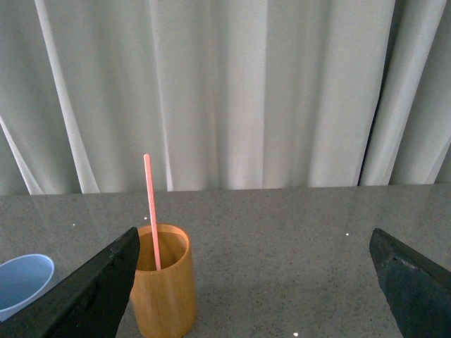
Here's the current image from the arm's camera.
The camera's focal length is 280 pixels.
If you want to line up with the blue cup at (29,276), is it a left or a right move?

left

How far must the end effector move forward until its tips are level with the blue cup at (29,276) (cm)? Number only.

16.1

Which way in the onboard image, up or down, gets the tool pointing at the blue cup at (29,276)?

down

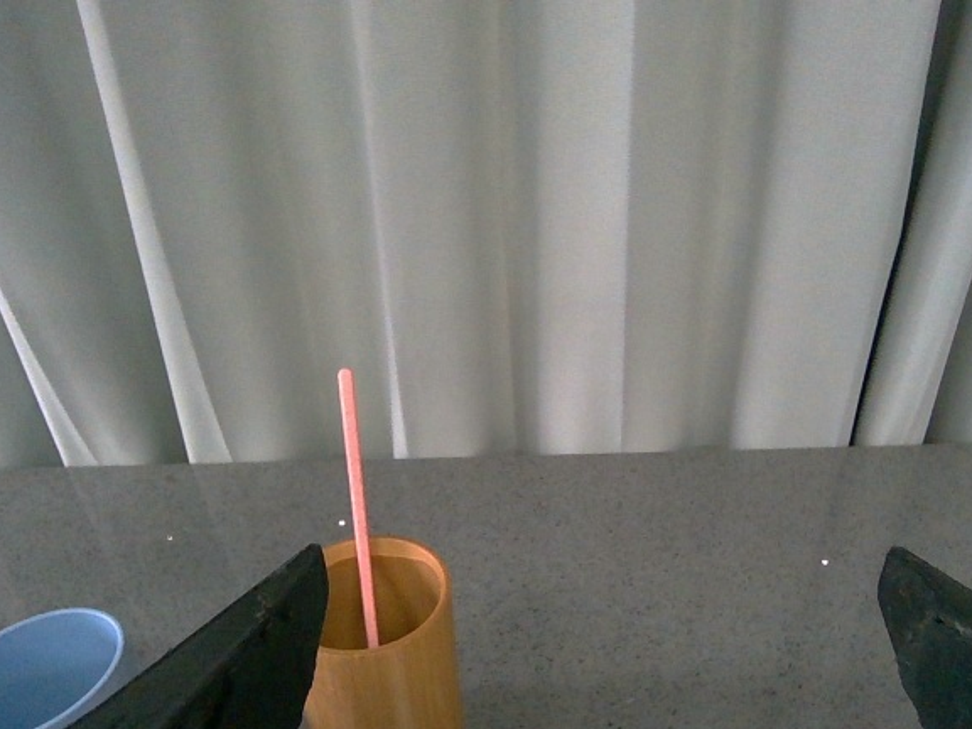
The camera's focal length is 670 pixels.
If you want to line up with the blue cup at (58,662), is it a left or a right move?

left

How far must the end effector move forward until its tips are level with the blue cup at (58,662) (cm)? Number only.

16.0

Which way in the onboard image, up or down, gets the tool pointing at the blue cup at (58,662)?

down

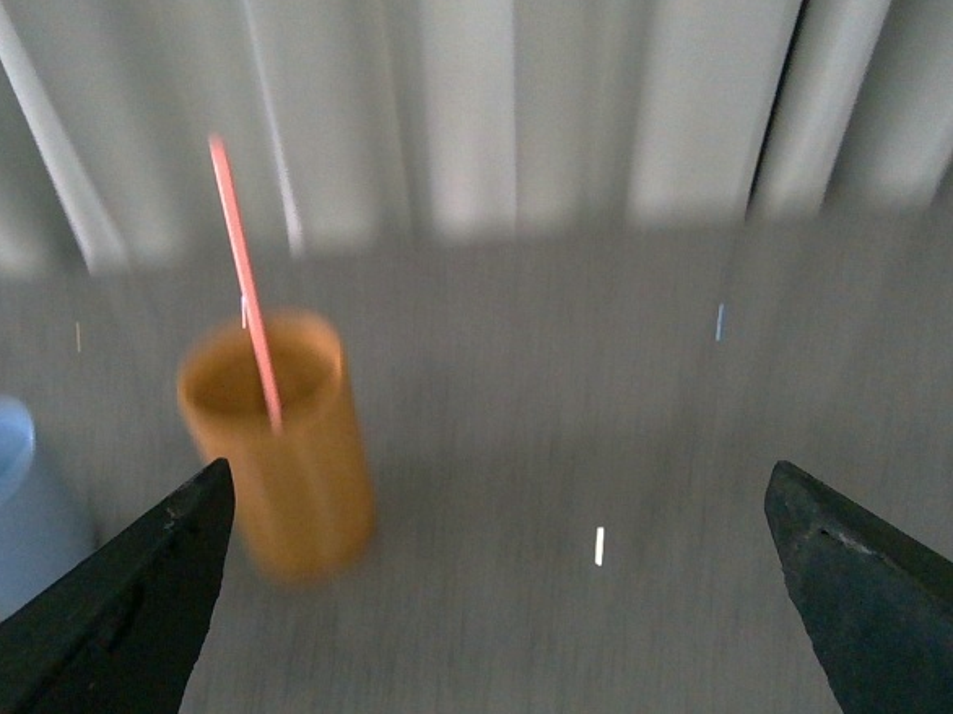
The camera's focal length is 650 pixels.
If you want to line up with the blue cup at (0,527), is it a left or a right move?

left

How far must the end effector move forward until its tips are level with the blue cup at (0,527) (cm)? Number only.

13.7

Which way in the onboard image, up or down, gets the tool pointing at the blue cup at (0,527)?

down

